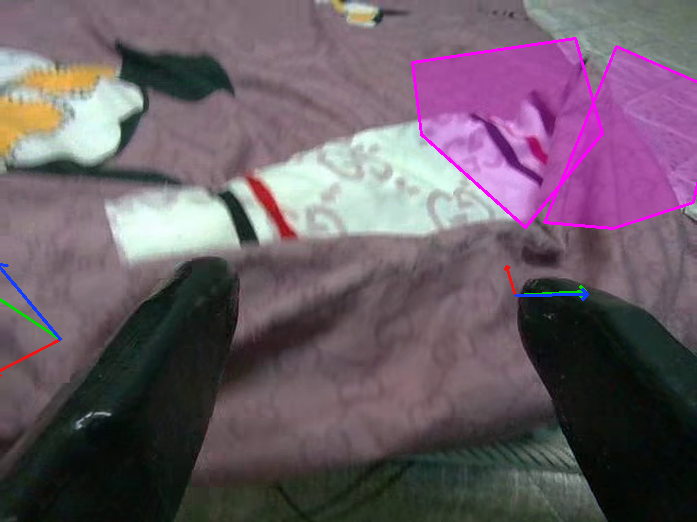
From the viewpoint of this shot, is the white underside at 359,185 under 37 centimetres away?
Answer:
Yep
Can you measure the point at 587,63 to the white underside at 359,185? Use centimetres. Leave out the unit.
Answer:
16.4
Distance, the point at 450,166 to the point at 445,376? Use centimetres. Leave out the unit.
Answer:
14.5
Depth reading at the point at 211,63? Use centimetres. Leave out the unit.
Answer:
36.7
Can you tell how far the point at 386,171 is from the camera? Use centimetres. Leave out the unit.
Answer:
23.5
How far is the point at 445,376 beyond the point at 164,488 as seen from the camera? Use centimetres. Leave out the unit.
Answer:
8.7
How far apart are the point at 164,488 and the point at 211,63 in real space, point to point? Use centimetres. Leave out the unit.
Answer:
37.0
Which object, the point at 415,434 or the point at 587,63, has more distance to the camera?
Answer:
point at 587,63
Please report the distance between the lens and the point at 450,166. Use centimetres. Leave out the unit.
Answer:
26.0
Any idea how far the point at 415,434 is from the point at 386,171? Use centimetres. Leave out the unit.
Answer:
13.7
